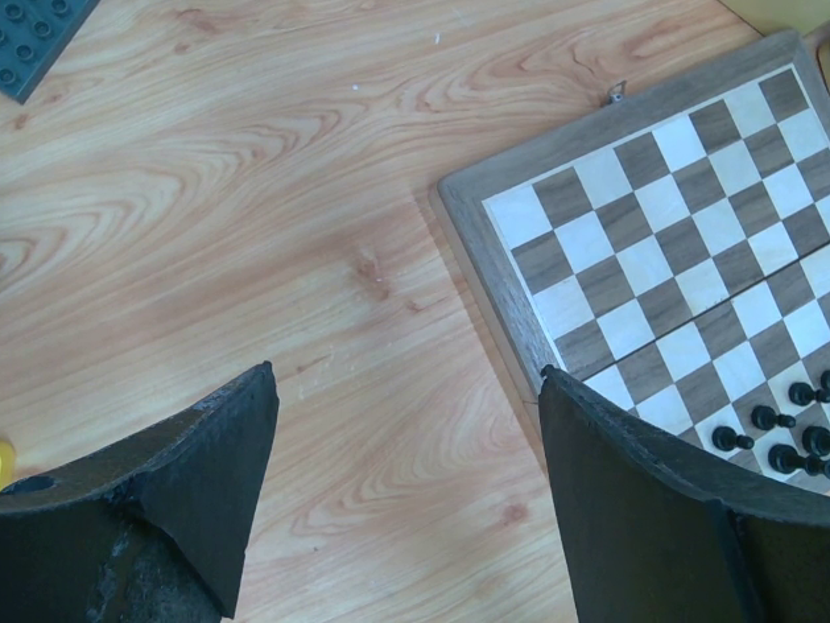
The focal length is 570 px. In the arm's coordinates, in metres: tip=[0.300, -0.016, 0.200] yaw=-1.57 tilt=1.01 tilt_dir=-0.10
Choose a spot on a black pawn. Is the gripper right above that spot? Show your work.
Black pawn: pixel (769, 419)
Where the gripper would land: (354, 376)
Error right in the picture ≈ 0.262 m
Error up in the picture ≈ -0.025 m
Picture right, in the arm's axes = (cos(yaw), sin(yaw)) = (cos(-1.57), sin(-1.57)) = (0.001, -1.000)
Picture up, in the arm's axes = (-sin(yaw), cos(yaw)) = (1.000, 0.001)
Move = error right × picture right + error up × picture up = 0.262 × (0.001, -1.000) + (-0.025) × (1.000, 0.001) = (-0.025, -0.262) m
New position = tip + move = (0.300, -0.016) + (-0.025, -0.262) = (0.275, -0.278) m
Length of the move = √((-0.025)² + (-0.262)²) = 0.263 m
Lined up (within 0.02 m)? 0.263 ≥ 0.02, so no
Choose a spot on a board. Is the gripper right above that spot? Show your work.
Board: pixel (676, 243)
Where the gripper would land: (354, 376)
Error right in the picture ≈ 0.199 m
Error up in the picture ≈ 0.085 m
Picture right, in the arm's axes = (cos(yaw), sin(yaw)) = (cos(-1.57), sin(-1.57)) = (0.001, -1.000)
Picture up, in the arm's axes = (-sin(yaw), cos(yaw)) = (1.000, 0.001)
Move = error right × picture right + error up × picture up = 0.199 × (0.001, -1.000) + 0.085 × (1.000, 0.001) = (0.085, -0.199) m
New position = tip + move = (0.300, -0.016) + (0.085, -0.199) = (0.385, -0.215) m
Length of the move = √(0.085² + (-0.199)²) = 0.216 m
Lined up (within 0.02 m)? 0.216 ≥ 0.02, so no
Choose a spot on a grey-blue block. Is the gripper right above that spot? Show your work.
Grey-blue block: pixel (0, 32)
Where the gripper would land: (354, 376)
Error right in the picture ≈ -0.195 m
Error up in the picture ≈ 0.181 m
Picture right, in the arm's axes = (cos(yaw), sin(yaw)) = (cos(-1.57), sin(-1.57)) = (0.001, -1.000)
Picture up, in the arm's axes = (-sin(yaw), cos(yaw)) = (1.000, 0.001)
Move = error right × picture right + error up × picture up = -0.195 × (0.001, -1.000) + 0.181 × (1.000, 0.001) = (0.181, 0.195) m
New position = tip + move = (0.300, -0.016) + (0.181, 0.195) = (0.481, 0.179) m
Length of the move = √(0.181² + 0.195²) = 0.266 m
Lined up (within 0.02 m)? 0.266 ≥ 0.02, so no
